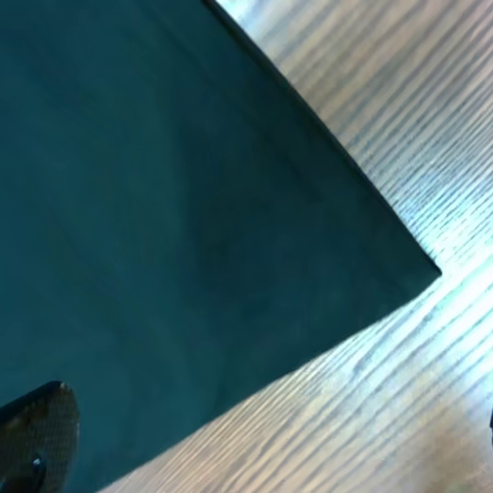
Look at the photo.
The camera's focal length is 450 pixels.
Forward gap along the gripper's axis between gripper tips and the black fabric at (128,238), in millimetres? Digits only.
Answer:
115
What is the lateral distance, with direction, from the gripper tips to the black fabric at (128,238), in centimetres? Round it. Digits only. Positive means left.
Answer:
+7
